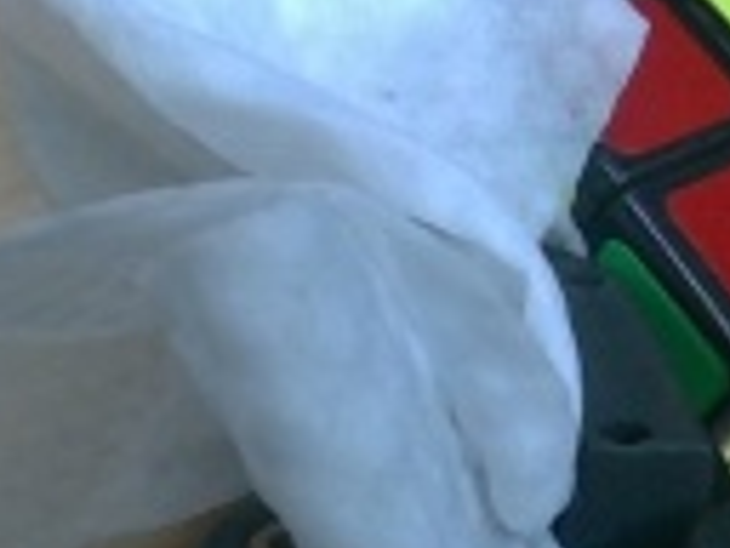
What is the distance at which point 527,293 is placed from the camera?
0.256 feet

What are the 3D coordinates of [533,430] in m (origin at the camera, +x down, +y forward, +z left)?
(0.010, 0.077, -0.010)

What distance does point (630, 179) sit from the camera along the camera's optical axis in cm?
11.9

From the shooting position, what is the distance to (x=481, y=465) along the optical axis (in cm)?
7.6

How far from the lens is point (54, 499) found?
0.103 metres

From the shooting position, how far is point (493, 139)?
83 mm

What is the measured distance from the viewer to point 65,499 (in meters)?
0.104

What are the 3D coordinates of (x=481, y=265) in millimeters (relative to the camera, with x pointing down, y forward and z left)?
(-1, 77, -7)

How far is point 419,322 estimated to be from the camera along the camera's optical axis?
0.248ft

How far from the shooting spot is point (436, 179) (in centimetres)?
7.7

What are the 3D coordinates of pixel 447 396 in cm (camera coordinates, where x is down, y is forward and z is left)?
(0.8, 7.6, -0.5)

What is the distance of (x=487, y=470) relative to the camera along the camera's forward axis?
0.077 metres
